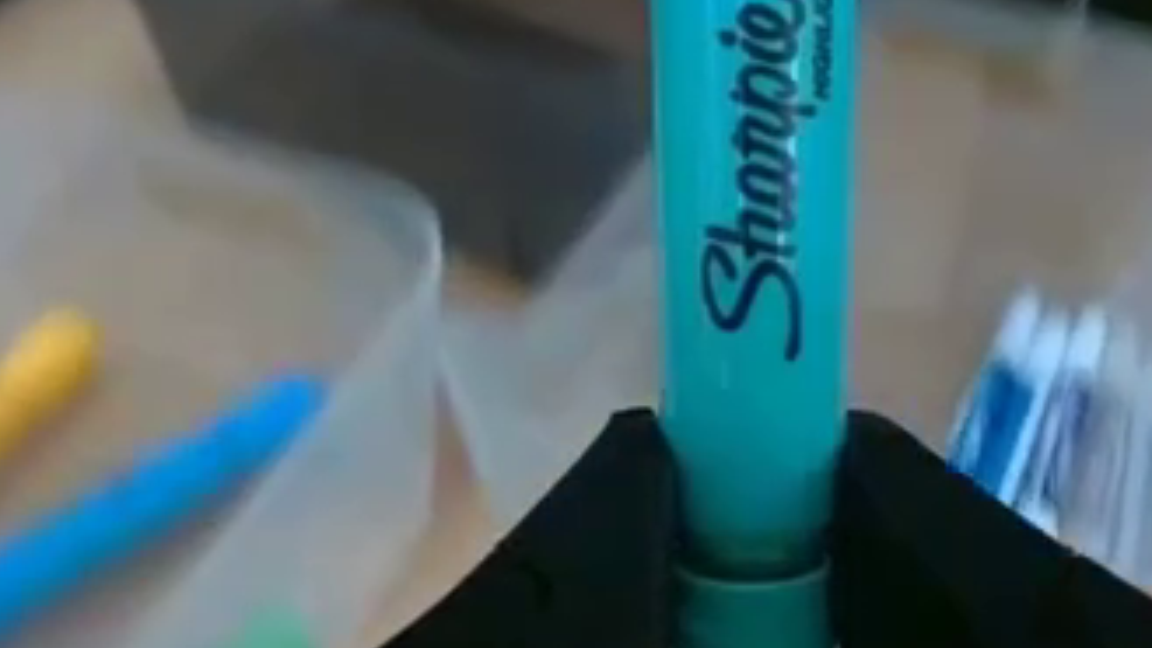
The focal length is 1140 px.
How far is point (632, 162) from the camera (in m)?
0.32
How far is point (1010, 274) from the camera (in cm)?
34.9
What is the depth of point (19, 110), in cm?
40.1
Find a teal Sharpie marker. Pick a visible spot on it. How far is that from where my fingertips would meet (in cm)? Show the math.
Where the fingertips would meet: pixel (752, 472), depth ≈ 11.0 cm
Teal Sharpie marker: pixel (754, 155), depth ≈ 8.8 cm
Ahead = object depth - fingertip depth = 8.8 - 11.0 = -2.2 cm
Right of the fingertips ≈ -0.2 cm
Down from the fingertips ≈ -2.8 cm
Straight-line distance = √(ahead² + right² + down²) = √((-2.2)² + (-0.2)² + (-2.8)²) = 3.6 cm
